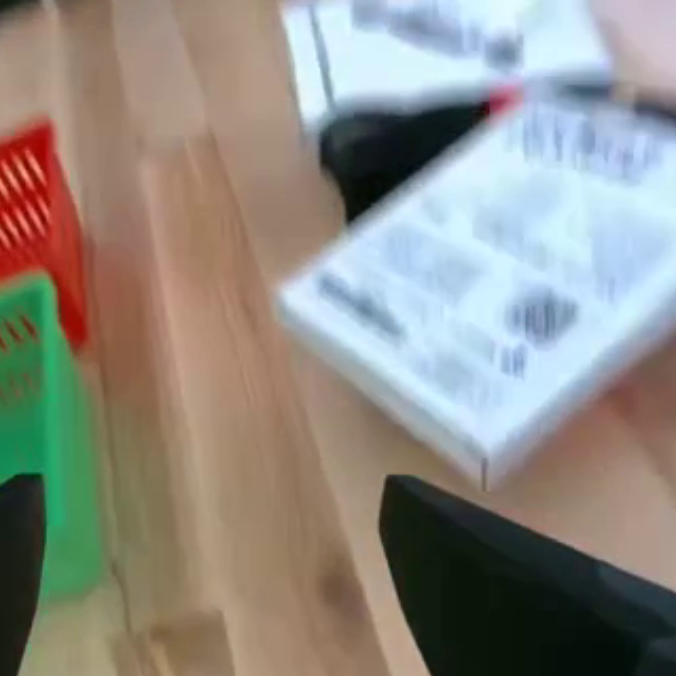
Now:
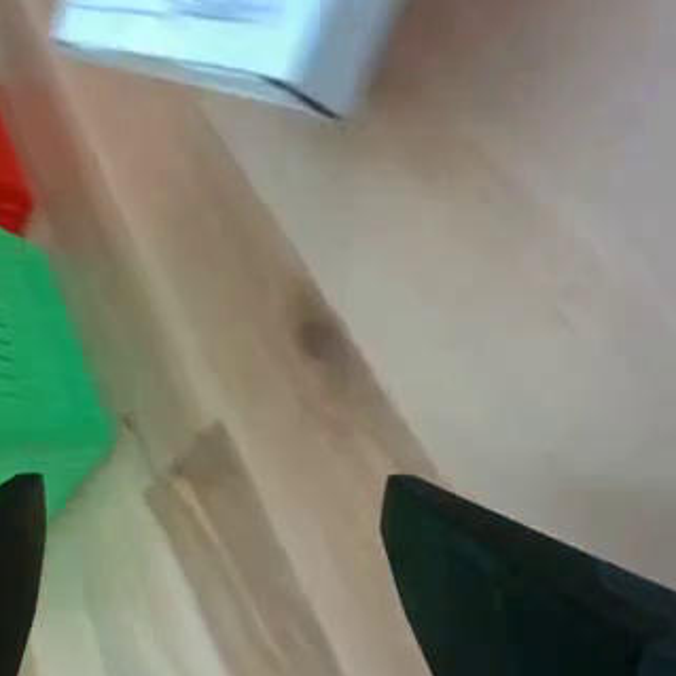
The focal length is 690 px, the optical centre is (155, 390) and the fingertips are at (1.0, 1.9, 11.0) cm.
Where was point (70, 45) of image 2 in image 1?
[288, 312]
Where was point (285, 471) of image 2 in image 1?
out of view
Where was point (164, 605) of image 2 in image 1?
out of view
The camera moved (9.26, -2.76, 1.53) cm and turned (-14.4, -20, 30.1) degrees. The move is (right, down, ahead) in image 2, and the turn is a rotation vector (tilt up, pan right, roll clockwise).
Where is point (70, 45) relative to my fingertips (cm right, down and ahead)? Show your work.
In image 1: (288, 312)
Lens distortion: small
Corrected for the turn = (288, 312) rotated by (14.4, 20, -30.1) degrees = (454, -31)
Parallax in x = 454 - 70 = 384 px
Pixels from centre = 454 - 155 = 299 px
Depth = (focal length * move right - pixels from centre * move ahead) / parallax = (690 * 9.26 - 299 * 1.53) / 384 = (6389.4 - 457.47) / 384 = 5931.93 / 384 = 15.4 cm
Right of the camera = (x - centre x) * depth / focal length = (70 - 155) * 15.4 / 690 = -1.9 cm
Down from the camera = (y - centre y) * depth / focal length = (45 - 390) * 15.4 / 690 = -7.7 cm
From the fingertips = (right, down, depth) - fingertips = (-1.9, -7.7, 15.4) - (1.0, 1.9, 11.0) = (-2.9, -9.6, 4.4) cm
Between the fingers? no
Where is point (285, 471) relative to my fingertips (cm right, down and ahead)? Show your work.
In image 1: out of view, so can't triangulate
Depth ≈ 16.4 cm
Right of the camera = (x - centre x) * depth / focal length = (285 - 155) * 16.4 / 690 = 3.1 cm
Down from the camera = (y - centre y) * depth / focal length = (471 - 390) * 16.4 / 690 = 1.9 cm
From the fingertips = (right, down, depth) - fingertips = (3.1, 1.9, 16.4) - (1.0, 1.9, 11.0) = (2.1, 0.0, 5.4) cm
Between the fingers? no
